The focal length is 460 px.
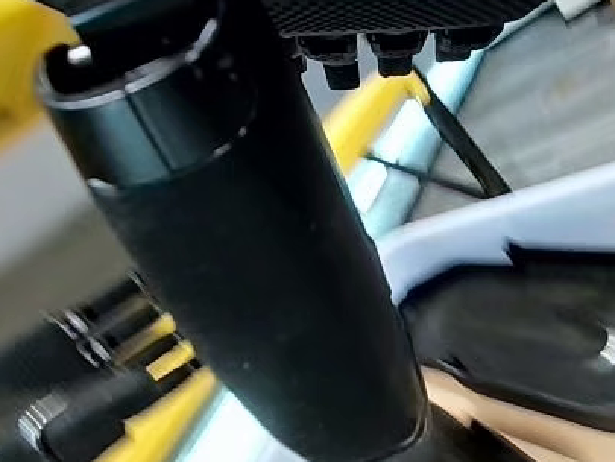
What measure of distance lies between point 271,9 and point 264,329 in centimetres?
4.9

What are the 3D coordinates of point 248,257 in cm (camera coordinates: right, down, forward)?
(-0.9, 0.4, 7.0)

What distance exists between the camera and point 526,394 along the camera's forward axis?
1.078 ft

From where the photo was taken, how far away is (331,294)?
0.076m

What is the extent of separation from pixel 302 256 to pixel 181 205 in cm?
2.0

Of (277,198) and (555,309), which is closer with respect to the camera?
(277,198)

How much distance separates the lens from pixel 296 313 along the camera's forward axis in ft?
0.244

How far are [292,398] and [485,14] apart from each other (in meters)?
0.071

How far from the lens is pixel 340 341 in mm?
79

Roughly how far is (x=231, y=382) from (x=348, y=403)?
0.021 meters

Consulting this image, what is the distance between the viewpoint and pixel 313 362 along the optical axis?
7.8cm

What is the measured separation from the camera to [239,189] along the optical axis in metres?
0.065

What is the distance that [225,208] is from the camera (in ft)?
0.217

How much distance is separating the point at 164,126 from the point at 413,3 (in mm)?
39

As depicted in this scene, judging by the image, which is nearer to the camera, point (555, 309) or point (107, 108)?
point (107, 108)

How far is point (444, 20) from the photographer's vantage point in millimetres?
69

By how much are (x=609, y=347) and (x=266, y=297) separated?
0.318 m

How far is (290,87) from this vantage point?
0.067 metres

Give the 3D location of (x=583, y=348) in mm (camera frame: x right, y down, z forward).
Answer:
(197, 83, 313)

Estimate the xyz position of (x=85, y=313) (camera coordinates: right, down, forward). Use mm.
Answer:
(-126, 46, 282)

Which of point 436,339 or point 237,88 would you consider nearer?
point 237,88
